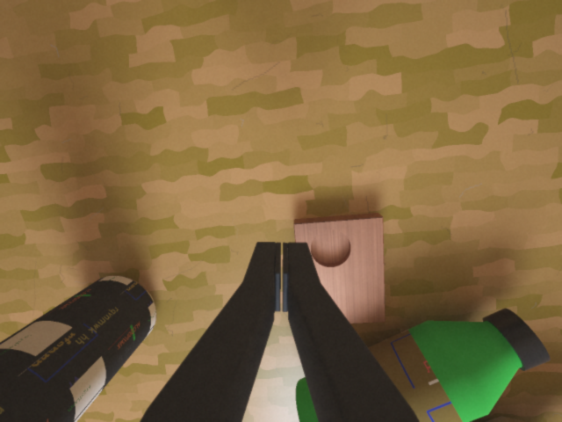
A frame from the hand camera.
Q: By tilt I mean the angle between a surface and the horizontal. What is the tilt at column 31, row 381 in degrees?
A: 90 deg
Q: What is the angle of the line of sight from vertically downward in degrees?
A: 13 deg
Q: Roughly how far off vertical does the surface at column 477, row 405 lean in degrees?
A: 86 deg
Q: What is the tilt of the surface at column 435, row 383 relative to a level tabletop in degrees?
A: 35 deg
